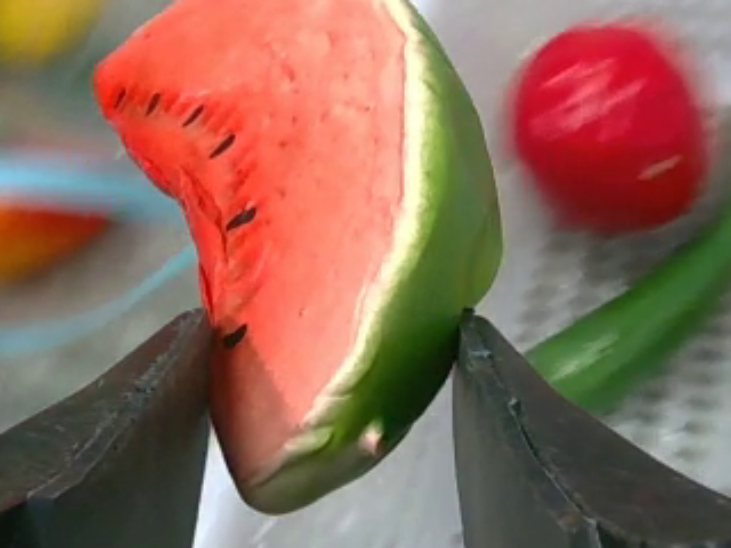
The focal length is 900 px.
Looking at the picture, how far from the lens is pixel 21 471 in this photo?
8.4 cm

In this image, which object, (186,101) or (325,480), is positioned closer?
(325,480)

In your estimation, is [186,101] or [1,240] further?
[1,240]

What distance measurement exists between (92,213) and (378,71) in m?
0.307

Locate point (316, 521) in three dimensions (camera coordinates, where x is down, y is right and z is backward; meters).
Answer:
(0.092, -0.019, -0.341)

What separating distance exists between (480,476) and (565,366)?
0.199m

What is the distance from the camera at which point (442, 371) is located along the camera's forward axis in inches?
5.53

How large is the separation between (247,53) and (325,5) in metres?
0.017

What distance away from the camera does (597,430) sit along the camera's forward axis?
97 millimetres

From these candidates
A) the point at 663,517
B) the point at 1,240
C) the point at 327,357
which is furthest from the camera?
the point at 1,240

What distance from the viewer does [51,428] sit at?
0.316ft

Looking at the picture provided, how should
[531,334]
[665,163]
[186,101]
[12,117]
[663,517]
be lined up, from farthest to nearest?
[12,117]
[531,334]
[665,163]
[186,101]
[663,517]

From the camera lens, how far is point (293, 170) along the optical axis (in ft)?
0.476

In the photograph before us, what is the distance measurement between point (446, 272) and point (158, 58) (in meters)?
0.078

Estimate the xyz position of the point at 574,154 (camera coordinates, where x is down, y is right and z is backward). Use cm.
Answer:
(-4.1, 7.1, -30.5)

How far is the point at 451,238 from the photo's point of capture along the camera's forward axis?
136 mm

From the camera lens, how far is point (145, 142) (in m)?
0.174

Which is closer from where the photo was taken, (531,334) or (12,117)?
(531,334)

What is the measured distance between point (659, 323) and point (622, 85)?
82 mm

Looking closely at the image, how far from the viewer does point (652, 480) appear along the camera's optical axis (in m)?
0.082

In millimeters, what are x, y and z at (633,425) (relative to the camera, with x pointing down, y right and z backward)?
(53, 94, -318)

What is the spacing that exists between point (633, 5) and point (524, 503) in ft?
1.029

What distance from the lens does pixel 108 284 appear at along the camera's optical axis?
1.361 ft
